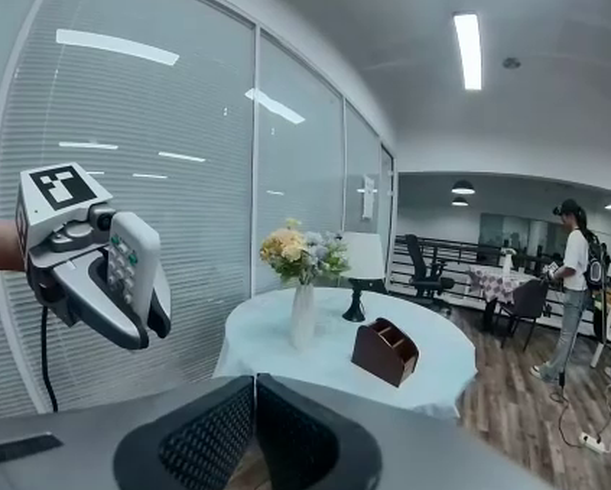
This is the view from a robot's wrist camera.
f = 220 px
Q1. How far does the remote control at pixel (133, 266) sit from the container at pixel (386, 350)? A rough figure will do.
A1. 59 centimeters

Q2. please estimate depth for the spot at (132, 408)
A rough figure will do.
A2. 5 centimeters

Q3. Does the remote control at pixel (133, 266) lie beyond 5.2 centimeters of the camera? Reply YES or NO.
A3. YES

